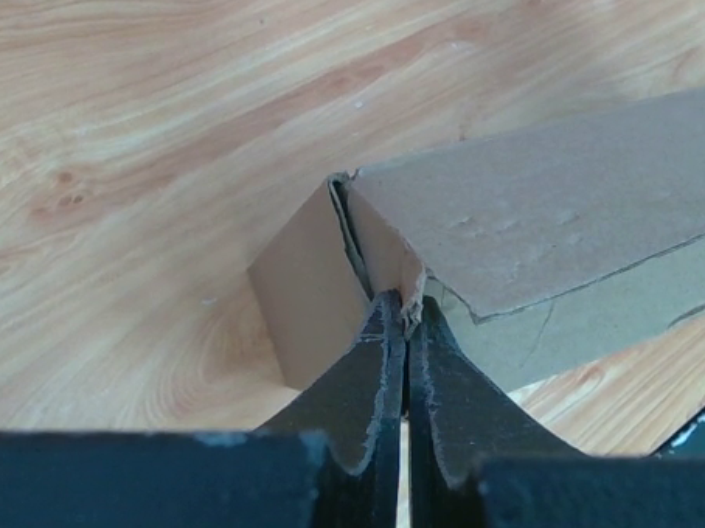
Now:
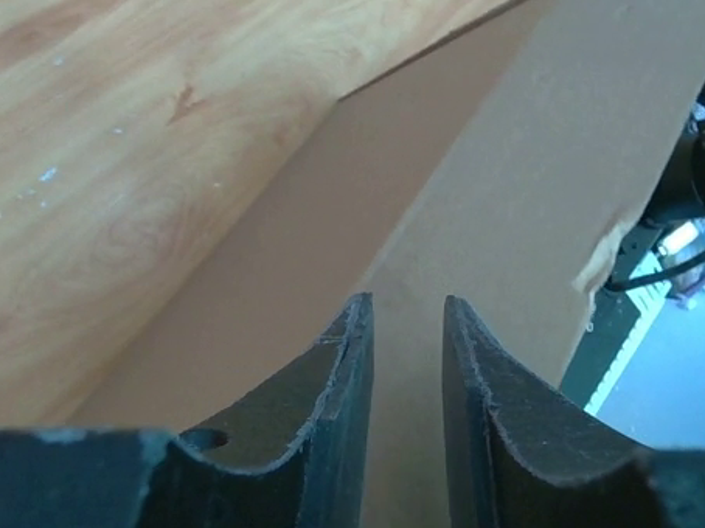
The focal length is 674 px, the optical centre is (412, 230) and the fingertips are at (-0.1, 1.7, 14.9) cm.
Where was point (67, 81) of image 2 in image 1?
[364, 121]
